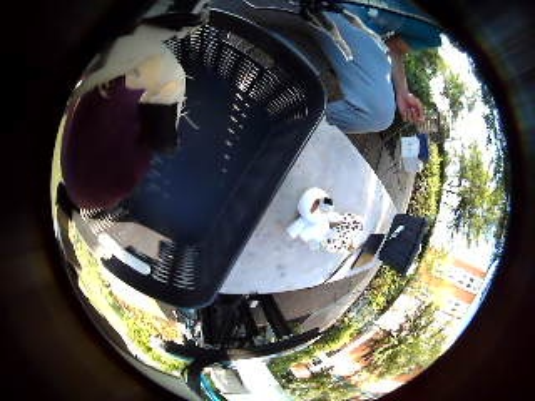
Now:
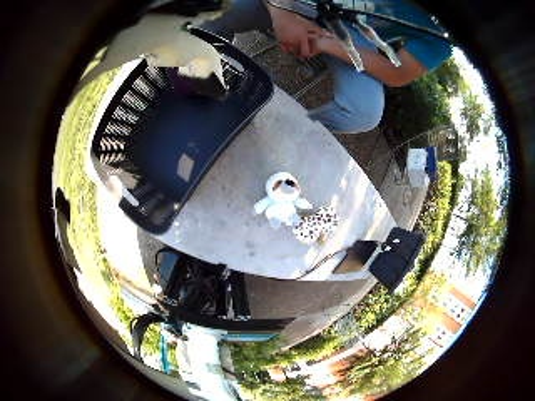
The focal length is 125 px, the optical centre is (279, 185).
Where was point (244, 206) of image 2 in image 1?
[275, 231]
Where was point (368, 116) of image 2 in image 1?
[383, 116]
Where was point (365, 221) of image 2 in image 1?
[375, 216]
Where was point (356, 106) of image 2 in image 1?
[372, 106]
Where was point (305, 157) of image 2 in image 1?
[328, 167]
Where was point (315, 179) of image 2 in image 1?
[337, 187]
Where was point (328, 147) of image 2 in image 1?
[346, 152]
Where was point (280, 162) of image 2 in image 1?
[306, 177]
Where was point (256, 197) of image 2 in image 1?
[288, 220]
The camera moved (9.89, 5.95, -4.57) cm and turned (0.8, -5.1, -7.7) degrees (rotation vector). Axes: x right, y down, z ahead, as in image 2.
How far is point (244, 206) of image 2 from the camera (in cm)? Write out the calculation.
Same point in image 1: (275, 231)
Lens distortion: small
Without the rotation = (275, 231) rotated by (-0.8, 5.1, 7.7) degrees = (280, 233)
Disparity in x = 280 - 244 = 36 px
Pixels from centre = 280 - 279 = 1 px
Depth = (focal length * move right - pixels from centre * move ahead) / disparity = (125 * 9.89 - 1 * (-4.57)) / 36 = (1236.25 - (-4.57)) / 36 = 1240.82 / 36 = 34.5 cm
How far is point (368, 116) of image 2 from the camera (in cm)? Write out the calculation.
Same point in image 1: (383, 116)
Lens distortion: too large to triangulate
Depth: about 31.2 cm
